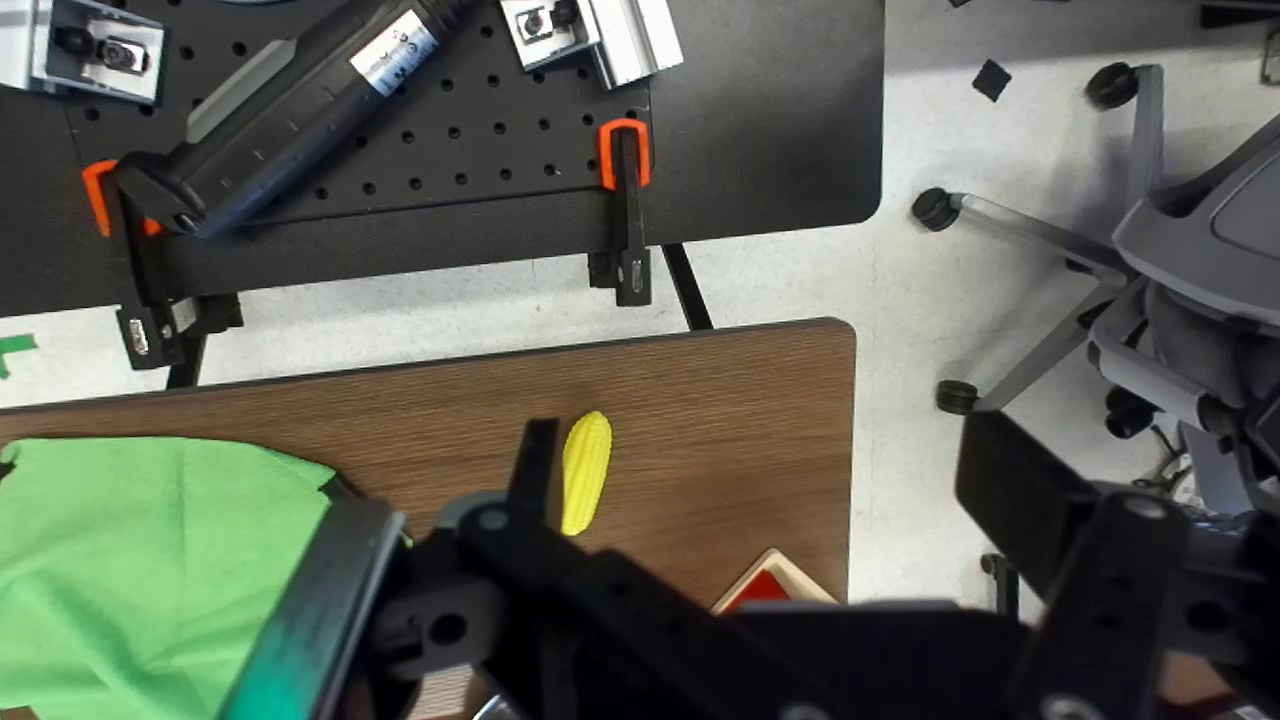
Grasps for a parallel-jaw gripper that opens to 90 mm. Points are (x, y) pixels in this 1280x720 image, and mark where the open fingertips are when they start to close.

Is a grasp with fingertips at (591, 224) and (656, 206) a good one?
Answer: Yes

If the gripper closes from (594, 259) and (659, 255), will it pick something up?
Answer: Yes

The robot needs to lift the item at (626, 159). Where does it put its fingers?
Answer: [[596, 215], [653, 208]]

